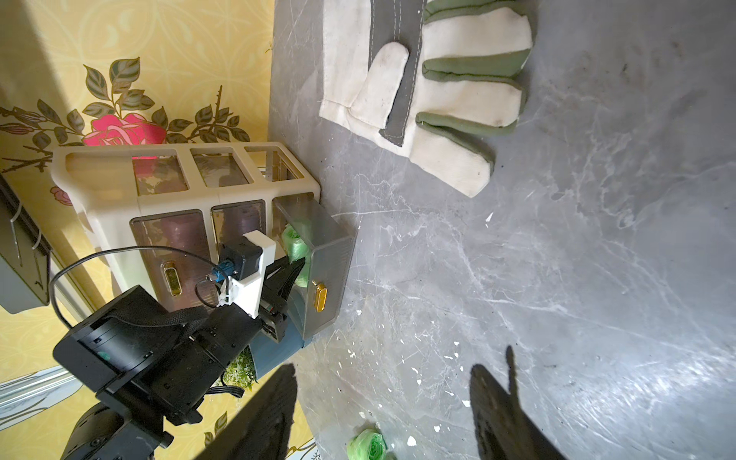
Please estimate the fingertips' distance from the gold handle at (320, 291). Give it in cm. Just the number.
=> 27.9
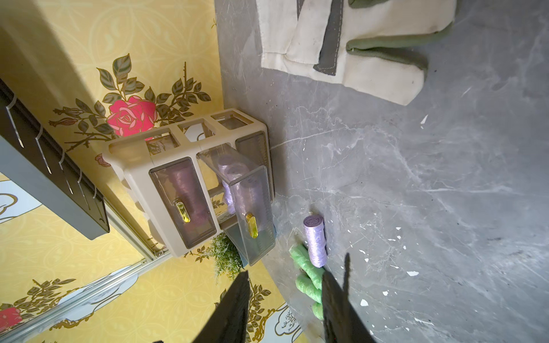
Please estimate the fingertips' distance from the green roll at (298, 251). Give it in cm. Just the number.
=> 38.9
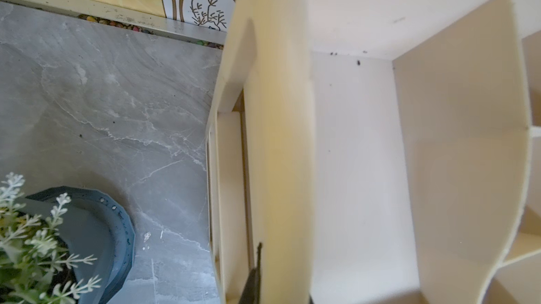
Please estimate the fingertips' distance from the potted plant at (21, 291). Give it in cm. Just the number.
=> 14.0
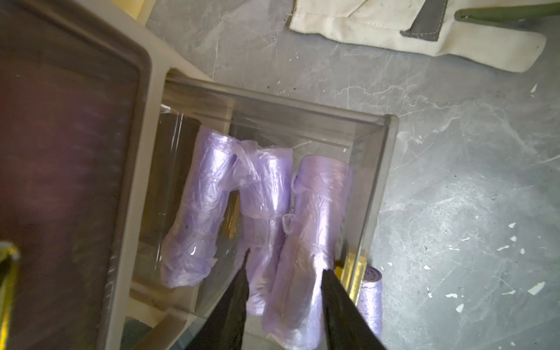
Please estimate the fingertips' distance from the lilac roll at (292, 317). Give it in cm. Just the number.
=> 2.6
